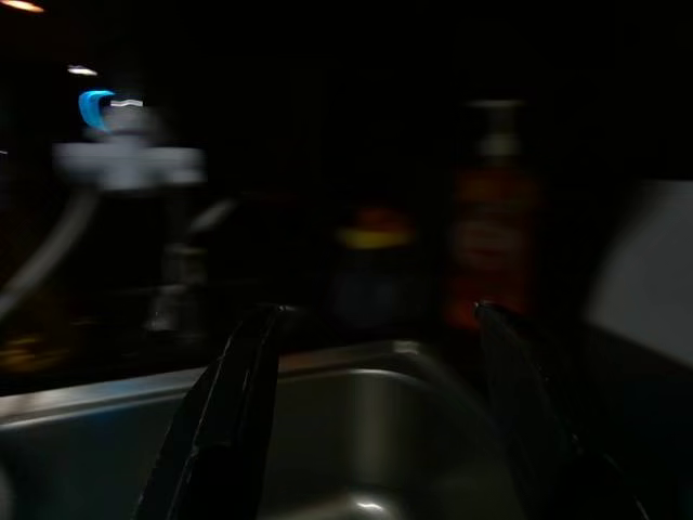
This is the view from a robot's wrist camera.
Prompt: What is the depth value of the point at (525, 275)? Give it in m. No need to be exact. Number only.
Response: 0.49

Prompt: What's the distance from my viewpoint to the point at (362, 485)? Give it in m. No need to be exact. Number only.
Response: 0.50

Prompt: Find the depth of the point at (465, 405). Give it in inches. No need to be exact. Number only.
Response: 16

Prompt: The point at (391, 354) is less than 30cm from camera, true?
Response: No

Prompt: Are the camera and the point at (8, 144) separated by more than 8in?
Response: Yes

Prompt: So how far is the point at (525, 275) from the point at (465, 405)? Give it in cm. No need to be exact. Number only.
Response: 17

